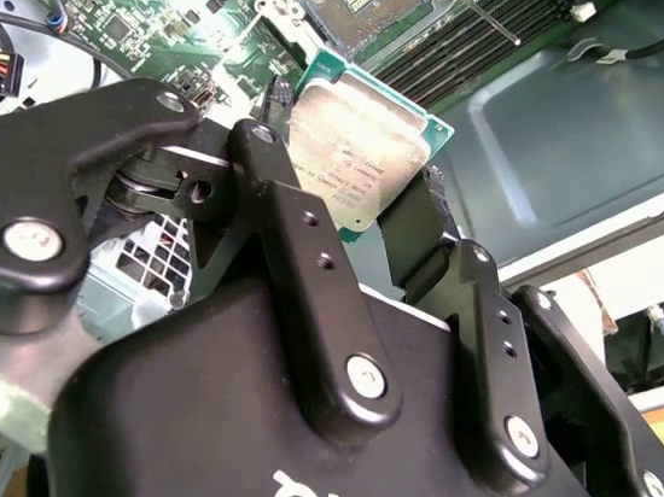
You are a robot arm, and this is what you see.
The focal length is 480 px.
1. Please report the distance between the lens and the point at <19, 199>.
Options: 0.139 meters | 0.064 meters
0.064 meters
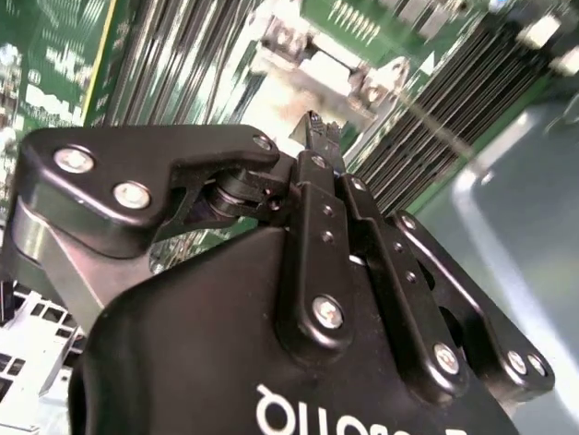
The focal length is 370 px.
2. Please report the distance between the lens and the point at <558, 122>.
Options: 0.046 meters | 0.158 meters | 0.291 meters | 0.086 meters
0.158 meters
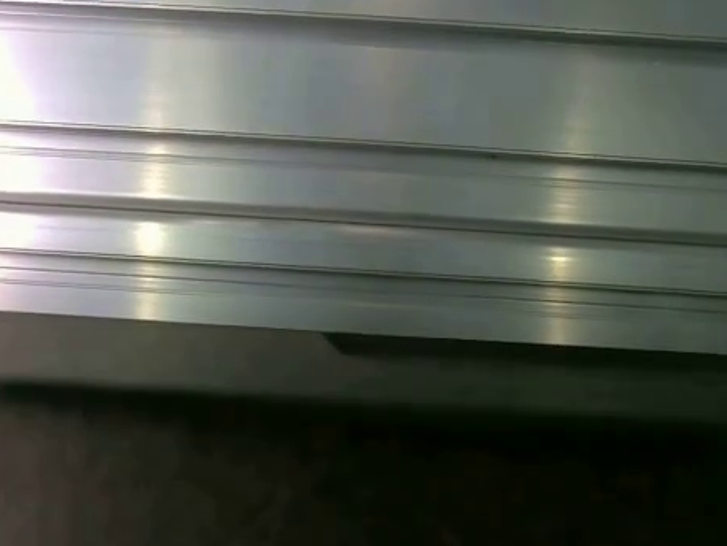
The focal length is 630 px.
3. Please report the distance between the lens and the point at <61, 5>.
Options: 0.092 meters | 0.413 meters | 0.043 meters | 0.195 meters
0.195 meters
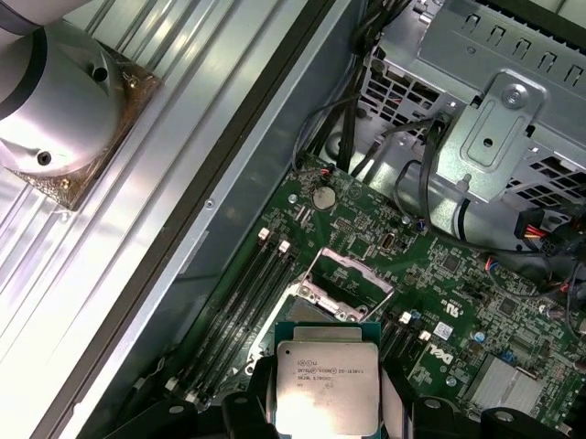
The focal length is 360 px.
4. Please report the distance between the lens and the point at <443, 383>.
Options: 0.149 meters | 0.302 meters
0.302 meters
